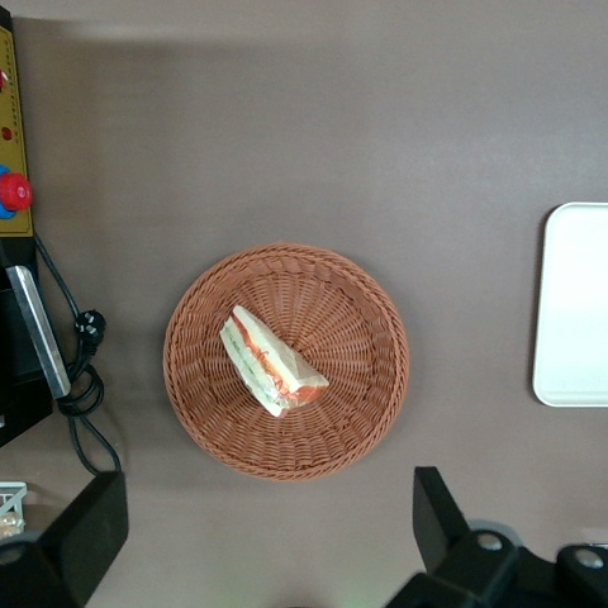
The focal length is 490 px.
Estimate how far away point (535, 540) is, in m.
0.69
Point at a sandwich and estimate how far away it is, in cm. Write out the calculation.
Location: (275, 373)
Endpoints: (246, 384), (285, 343)
Size in the image = sqrt((285 - 246)^2 + (384 - 343)^2) = 57 px
Real size ≈ 6.6 cm
Depth = focal length * real size / size in the image = 490 * 6.6 / 57 = 56.7 cm
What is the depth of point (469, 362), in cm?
64.6
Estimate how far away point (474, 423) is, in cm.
66.0
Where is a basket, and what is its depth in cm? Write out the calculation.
Location: (318, 300)
Endpoints: (164, 362), (408, 362)
Size in the image = 408 - 164 = 244 px
Real size ≈ 29.3 cm
Depth = focal length * real size / size in the image = 490 * 29.3 / 244 = 58.8 cm
